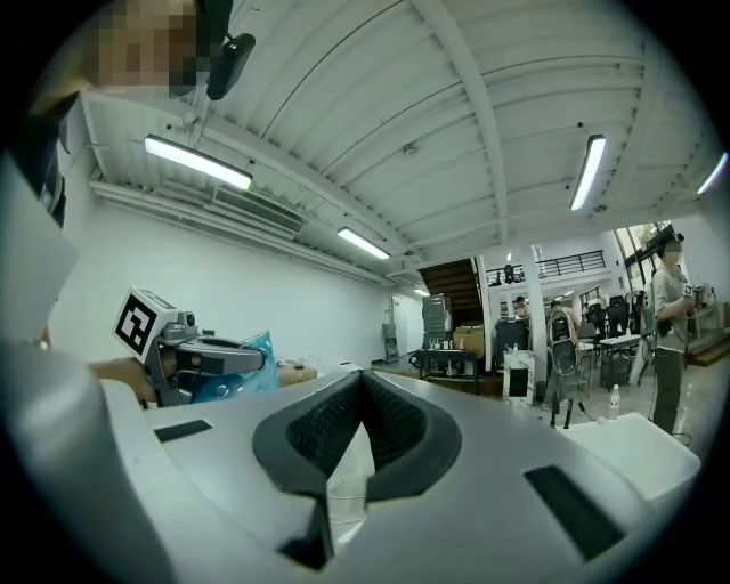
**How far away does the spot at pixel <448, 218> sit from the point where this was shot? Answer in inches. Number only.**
95.3

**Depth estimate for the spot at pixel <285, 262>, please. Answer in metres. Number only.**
3.011

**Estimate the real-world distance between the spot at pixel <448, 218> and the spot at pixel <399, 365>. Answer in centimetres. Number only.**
356.7

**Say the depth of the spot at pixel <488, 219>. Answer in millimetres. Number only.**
2322

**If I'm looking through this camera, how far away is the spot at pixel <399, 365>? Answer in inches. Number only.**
164.3

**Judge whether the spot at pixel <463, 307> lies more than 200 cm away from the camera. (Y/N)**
Y

